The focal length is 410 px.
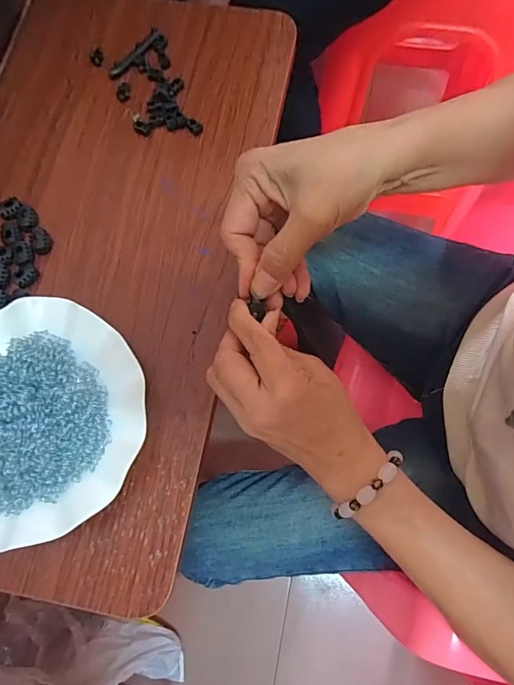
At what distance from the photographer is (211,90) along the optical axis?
444mm

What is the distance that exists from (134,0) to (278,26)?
151 millimetres

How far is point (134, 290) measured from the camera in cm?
36.7

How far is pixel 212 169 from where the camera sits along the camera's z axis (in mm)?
412

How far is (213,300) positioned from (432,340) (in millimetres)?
269

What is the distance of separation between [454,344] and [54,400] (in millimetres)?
414

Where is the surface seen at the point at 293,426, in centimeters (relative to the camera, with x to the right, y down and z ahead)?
(2.2, 5.3, 24.3)

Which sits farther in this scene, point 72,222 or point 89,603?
point 72,222

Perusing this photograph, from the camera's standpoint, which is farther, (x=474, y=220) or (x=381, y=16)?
(x=381, y=16)

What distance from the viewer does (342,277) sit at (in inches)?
19.91

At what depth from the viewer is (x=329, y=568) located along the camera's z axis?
0.374m

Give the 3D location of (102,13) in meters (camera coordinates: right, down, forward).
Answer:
(-0.158, -0.331, 0.493)

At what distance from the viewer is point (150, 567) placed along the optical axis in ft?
0.936

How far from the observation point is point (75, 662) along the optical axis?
1.917 ft

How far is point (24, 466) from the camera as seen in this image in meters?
0.290

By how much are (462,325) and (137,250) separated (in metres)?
0.353

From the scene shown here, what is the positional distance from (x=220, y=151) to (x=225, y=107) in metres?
0.051

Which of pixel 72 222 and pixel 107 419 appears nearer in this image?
pixel 107 419

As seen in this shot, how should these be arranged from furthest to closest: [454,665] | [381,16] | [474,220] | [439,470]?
[381,16] → [474,220] → [439,470] → [454,665]

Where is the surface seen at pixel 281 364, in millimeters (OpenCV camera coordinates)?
(15, 16, 248)

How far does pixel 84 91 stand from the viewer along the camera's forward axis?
452mm

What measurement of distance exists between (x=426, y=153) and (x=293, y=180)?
0.307 feet

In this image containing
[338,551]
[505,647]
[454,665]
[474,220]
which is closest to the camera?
[505,647]
